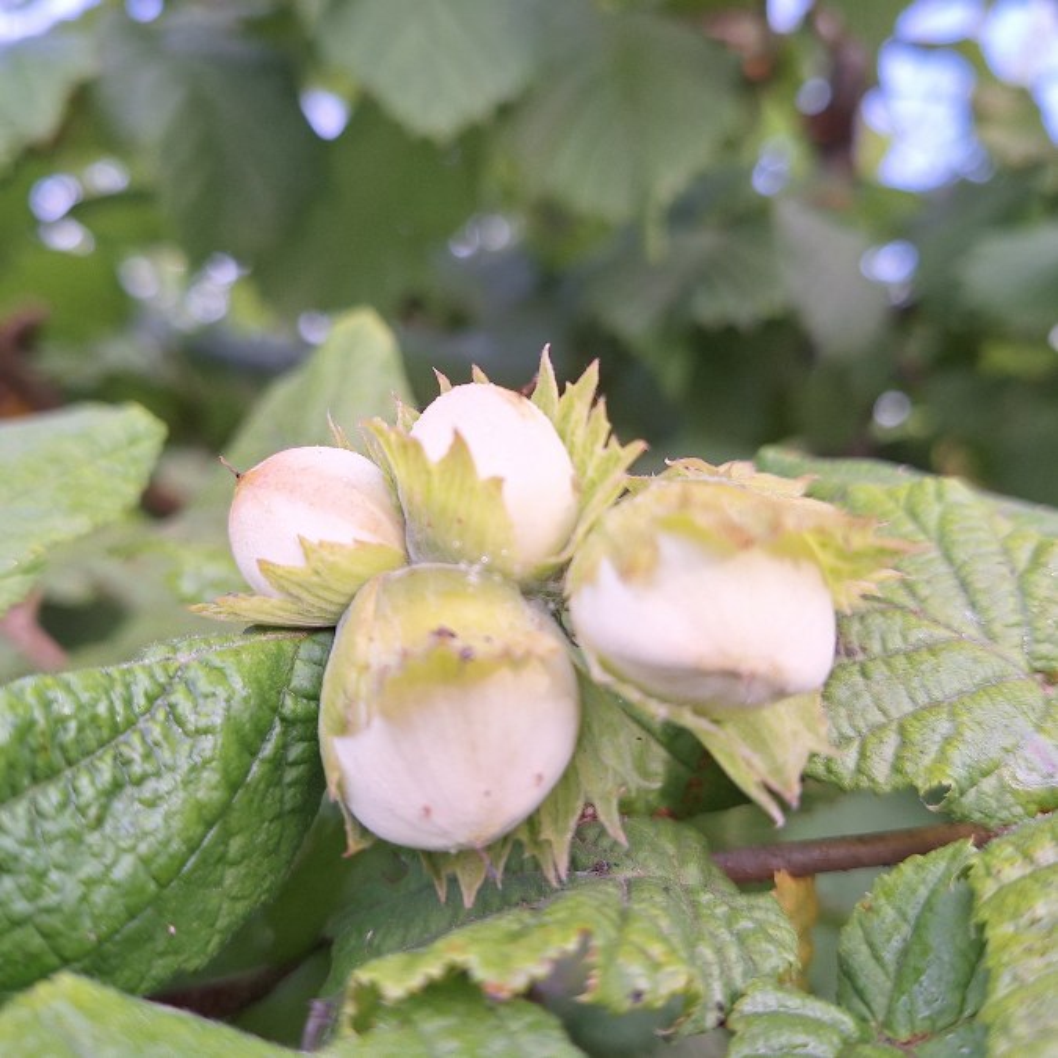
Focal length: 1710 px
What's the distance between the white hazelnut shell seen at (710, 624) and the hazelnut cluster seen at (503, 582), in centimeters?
1.9 cm

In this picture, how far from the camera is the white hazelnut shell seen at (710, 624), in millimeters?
Approximately 110 mm.

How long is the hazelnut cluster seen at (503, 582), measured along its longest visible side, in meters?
About 0.045 m, I think.

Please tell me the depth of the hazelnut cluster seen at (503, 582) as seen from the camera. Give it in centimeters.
Close to 12.3 cm.

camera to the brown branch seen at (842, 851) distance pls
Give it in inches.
Looks like 5.5 in.

